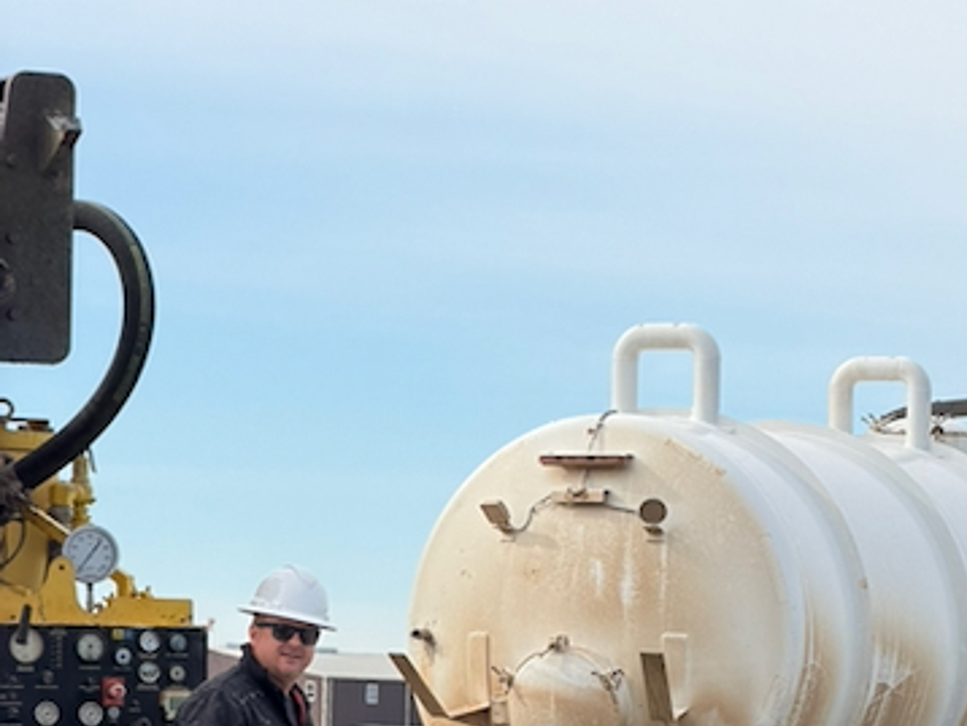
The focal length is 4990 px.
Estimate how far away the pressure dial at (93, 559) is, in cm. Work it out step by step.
Endpoints: (89, 524), (89, 586)
True size ≈ 17.5 cm
Size in pixels = 586 - 524 = 62 px
Depth = focal length · true size / size in pixels = 4990 · 17.5 / 62 = 1408.5 cm
